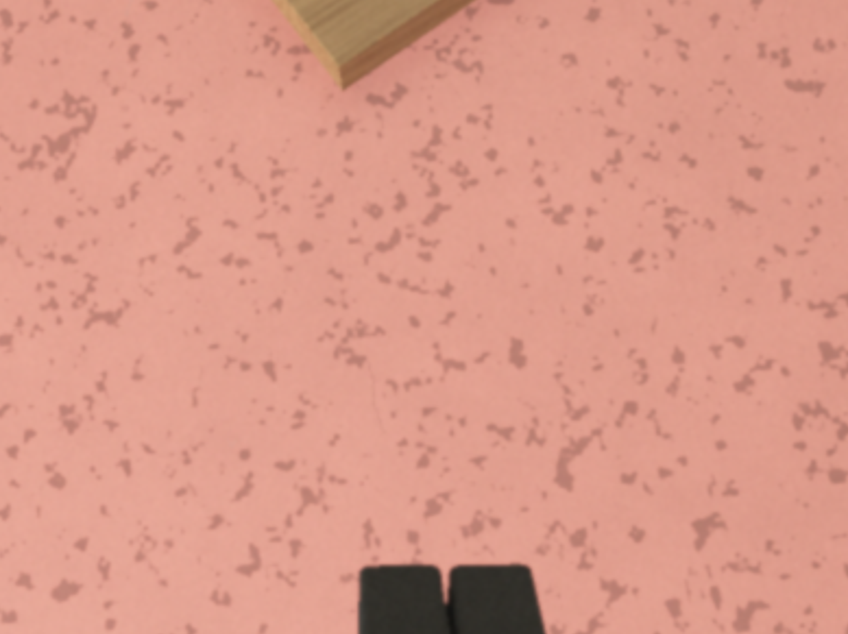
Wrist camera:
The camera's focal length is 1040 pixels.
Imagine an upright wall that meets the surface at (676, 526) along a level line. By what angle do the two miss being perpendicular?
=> 0 deg
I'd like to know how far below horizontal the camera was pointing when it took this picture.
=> 74 deg
